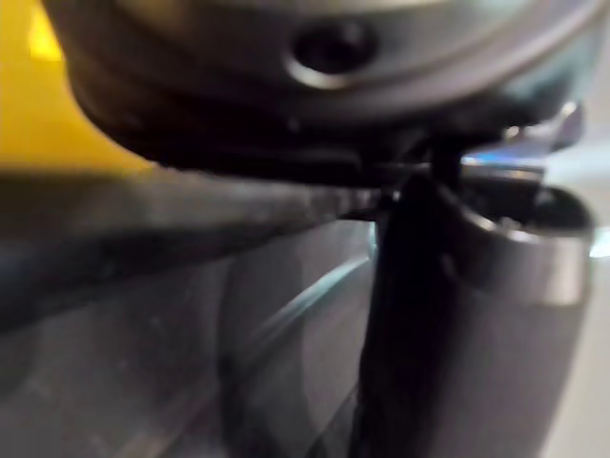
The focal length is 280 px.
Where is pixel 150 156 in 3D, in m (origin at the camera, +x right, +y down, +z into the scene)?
(-0.036, -0.020, 0.061)

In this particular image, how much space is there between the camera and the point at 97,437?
3.30 inches

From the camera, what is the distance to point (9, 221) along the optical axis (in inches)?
2.68

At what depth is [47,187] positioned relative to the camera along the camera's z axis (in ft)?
0.253

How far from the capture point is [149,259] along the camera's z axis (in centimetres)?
7.5

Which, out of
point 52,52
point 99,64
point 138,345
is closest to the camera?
point 99,64

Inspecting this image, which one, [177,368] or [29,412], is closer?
[29,412]

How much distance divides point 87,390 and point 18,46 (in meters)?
0.096

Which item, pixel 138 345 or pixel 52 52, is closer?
pixel 52 52

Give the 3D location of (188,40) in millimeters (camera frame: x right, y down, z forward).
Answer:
(-18, -29, 39)

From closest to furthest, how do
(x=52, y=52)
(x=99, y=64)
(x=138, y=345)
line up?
1. (x=99, y=64)
2. (x=52, y=52)
3. (x=138, y=345)

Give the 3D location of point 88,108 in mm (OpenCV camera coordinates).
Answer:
(-38, -23, 47)

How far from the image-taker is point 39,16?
7.0cm

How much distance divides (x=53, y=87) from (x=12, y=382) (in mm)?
81

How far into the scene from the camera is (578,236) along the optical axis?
4.2cm

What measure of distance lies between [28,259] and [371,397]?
3.83 inches

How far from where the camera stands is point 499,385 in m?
0.050

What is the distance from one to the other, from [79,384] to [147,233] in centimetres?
5.0

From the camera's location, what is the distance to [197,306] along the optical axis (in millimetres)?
113

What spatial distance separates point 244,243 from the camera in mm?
102

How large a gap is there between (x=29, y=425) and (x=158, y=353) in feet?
0.116

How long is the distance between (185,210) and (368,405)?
7.6 cm
